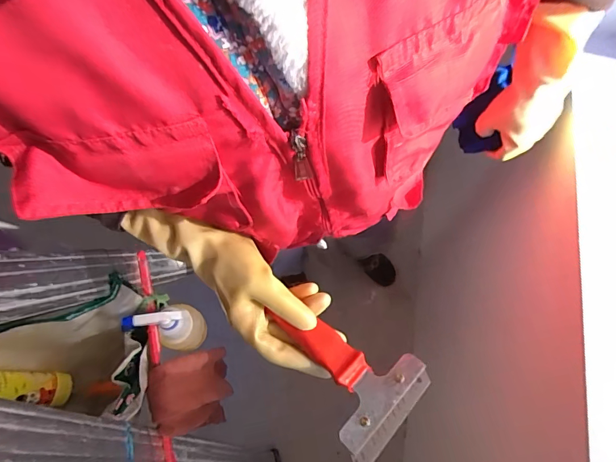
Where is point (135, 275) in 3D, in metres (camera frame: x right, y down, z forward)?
(-0.286, 0.074, 0.665)

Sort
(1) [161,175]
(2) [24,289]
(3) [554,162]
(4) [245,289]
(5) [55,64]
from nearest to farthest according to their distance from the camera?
(5) [55,64]
(1) [161,175]
(4) [245,289]
(2) [24,289]
(3) [554,162]

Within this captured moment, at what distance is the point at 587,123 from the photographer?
58.5 cm

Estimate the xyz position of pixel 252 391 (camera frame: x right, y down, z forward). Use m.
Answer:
(-0.185, 0.540, 1.349)

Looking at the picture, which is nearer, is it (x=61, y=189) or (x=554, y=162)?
(x=61, y=189)

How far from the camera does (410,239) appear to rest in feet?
5.04

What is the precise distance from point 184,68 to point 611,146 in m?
0.62

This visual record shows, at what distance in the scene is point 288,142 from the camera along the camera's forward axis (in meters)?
0.23

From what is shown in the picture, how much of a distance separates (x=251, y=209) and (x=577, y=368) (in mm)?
451

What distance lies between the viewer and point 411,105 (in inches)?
8.58

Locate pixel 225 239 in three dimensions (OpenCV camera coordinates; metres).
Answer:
(-0.079, 0.008, 0.383)

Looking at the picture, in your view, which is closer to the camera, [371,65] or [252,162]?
[371,65]

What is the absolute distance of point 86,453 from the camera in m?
0.43

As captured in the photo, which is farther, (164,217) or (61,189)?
(164,217)

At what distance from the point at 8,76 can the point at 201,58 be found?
0.286ft

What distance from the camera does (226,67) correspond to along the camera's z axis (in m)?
0.19

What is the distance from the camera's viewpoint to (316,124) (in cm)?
21.9

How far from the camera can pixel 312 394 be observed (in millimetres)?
1547

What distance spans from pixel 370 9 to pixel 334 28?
0.063 ft

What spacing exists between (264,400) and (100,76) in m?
1.34

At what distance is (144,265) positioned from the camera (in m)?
0.69

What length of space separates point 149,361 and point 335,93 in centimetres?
56.6

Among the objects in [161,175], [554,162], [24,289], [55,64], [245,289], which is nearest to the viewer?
[55,64]
